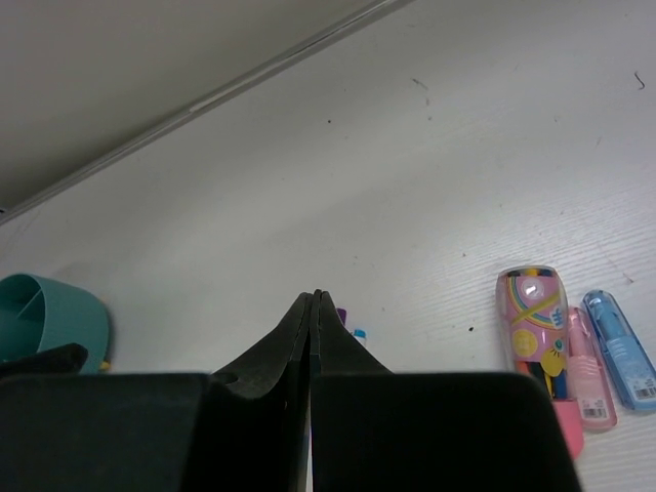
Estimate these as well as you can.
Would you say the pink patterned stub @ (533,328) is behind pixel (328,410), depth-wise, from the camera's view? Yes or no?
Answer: yes
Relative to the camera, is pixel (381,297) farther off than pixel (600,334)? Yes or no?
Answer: yes
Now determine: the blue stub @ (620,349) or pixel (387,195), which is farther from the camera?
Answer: pixel (387,195)
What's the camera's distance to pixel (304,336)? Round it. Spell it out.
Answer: ten centimetres
